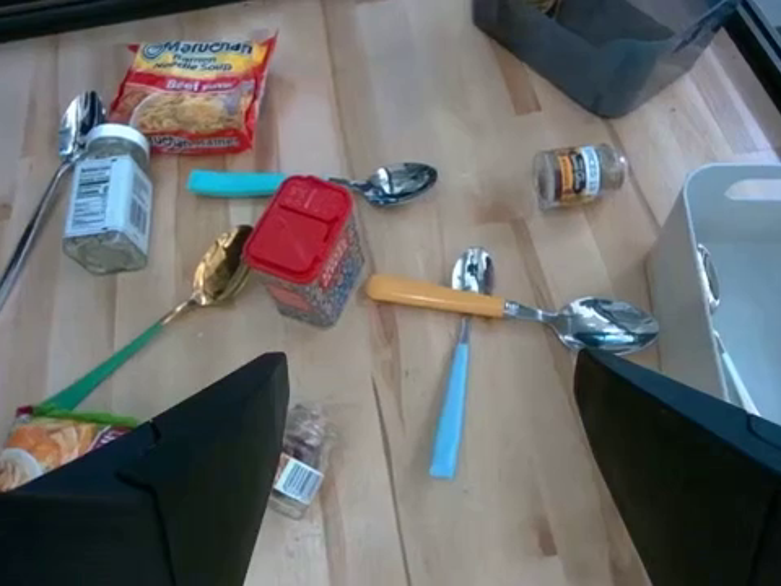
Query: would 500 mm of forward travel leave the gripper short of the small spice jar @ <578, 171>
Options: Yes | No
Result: No
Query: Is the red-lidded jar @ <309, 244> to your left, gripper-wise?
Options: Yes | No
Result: Yes
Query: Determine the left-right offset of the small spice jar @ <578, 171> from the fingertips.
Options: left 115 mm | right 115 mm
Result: right 115 mm
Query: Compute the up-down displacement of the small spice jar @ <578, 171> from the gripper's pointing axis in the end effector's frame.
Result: Up 4 mm
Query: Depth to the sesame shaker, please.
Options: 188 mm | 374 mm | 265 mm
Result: 374 mm
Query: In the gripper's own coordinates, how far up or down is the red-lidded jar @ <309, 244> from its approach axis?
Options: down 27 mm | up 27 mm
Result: down 27 mm
